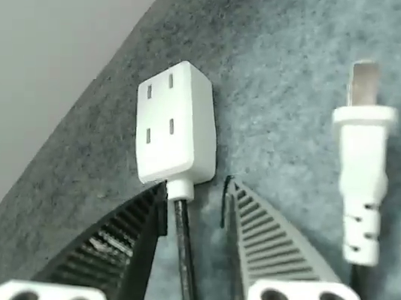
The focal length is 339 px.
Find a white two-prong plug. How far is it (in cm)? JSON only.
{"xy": [362, 177], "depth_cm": 8.5}
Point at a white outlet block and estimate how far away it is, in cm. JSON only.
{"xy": [172, 124], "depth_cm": 13.2}
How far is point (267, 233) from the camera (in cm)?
9.4
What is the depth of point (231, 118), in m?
0.141
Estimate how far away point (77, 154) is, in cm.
20.1
